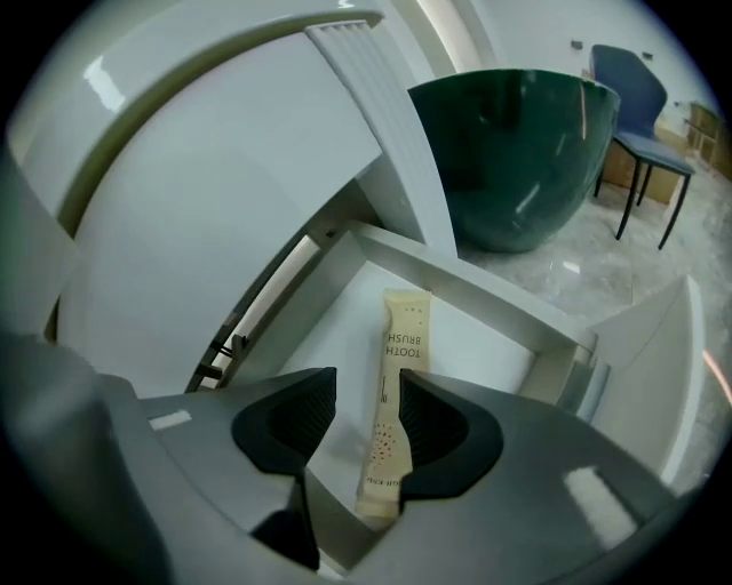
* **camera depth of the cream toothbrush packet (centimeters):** 14.9
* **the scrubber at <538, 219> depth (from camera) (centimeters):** not in the image
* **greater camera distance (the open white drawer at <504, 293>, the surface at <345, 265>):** surface at <345, 265>
